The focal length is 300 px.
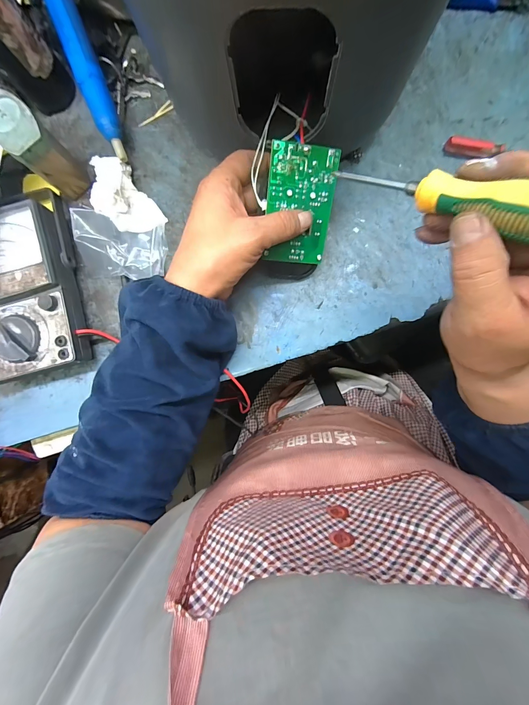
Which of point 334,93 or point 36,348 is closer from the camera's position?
point 334,93

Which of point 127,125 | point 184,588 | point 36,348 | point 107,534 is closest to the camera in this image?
point 184,588

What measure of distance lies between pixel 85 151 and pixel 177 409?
31.5 centimetres

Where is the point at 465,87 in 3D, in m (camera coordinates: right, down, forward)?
(0.214, -0.282, 0.315)

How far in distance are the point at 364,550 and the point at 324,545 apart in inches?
0.99

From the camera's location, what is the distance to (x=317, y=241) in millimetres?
284

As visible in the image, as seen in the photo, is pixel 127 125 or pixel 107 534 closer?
pixel 107 534

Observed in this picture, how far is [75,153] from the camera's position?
0.339 m

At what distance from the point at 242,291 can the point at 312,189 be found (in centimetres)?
11.9

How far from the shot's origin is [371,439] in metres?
0.322

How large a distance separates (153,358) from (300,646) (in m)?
0.207

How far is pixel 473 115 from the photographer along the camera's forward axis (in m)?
0.315

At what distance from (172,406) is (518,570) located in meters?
0.268

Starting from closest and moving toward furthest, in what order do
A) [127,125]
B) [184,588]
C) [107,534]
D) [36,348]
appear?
1. [184,588]
2. [107,534]
3. [36,348]
4. [127,125]

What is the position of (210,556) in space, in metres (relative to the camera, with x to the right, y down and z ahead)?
(-0.038, 0.146, 0.211)

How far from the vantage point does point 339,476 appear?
27.1cm

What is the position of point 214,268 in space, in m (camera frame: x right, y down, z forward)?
(-0.040, -0.067, 0.235)

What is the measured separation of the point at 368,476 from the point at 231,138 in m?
0.322

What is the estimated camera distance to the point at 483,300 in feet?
0.531

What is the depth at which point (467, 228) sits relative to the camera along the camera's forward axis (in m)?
0.158

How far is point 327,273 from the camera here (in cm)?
32.0

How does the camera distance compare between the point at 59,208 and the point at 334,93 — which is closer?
the point at 334,93

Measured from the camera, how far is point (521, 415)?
0.235m
